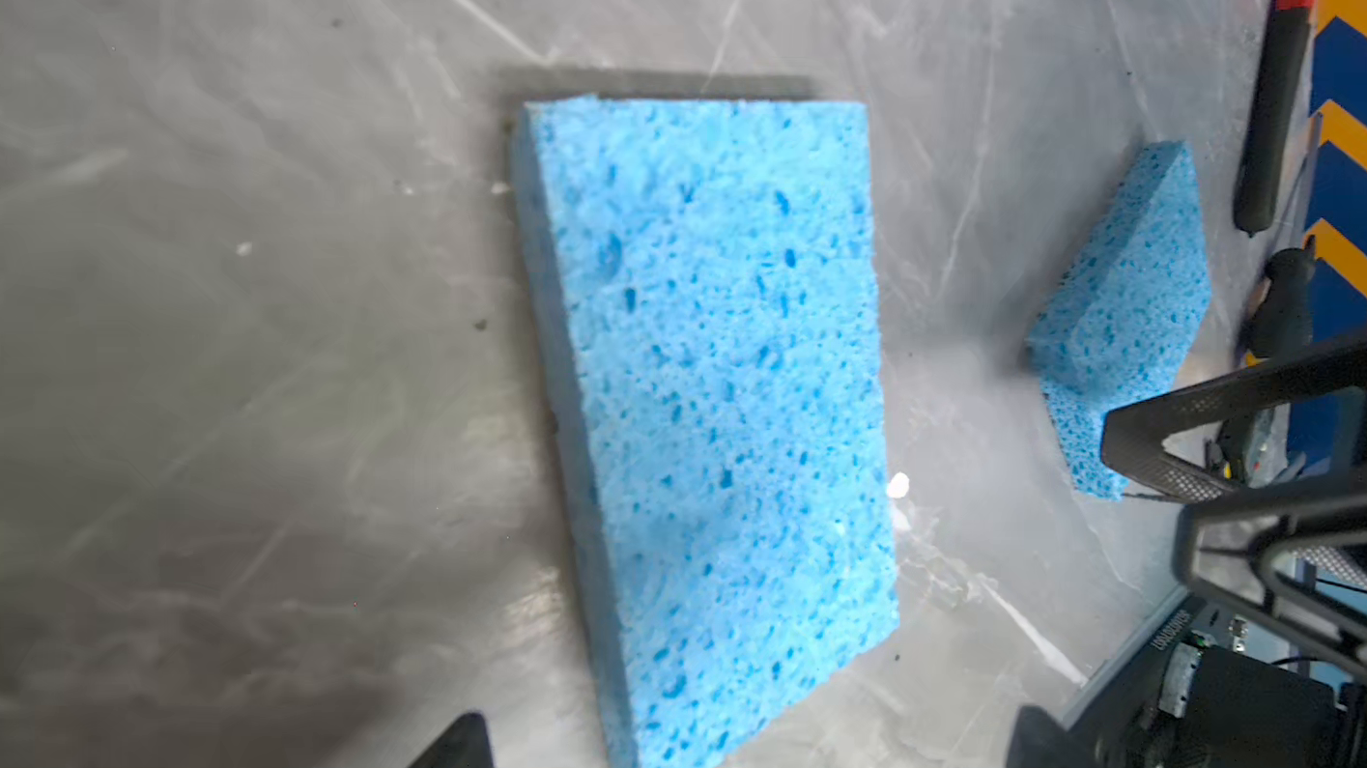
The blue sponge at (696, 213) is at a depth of 12 centimeters.
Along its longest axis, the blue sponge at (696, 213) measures 12 centimeters.
